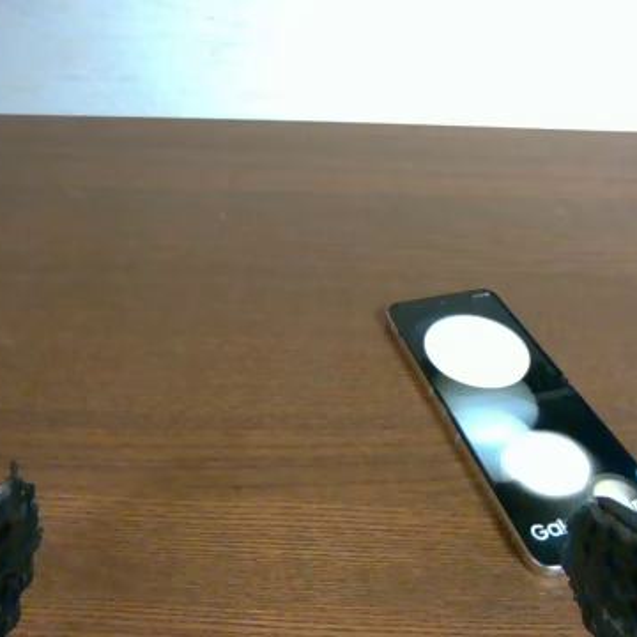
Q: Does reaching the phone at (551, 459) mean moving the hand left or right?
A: right
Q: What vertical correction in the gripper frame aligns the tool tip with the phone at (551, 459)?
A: 10.0cm down
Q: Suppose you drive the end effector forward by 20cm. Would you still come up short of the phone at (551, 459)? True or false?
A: false
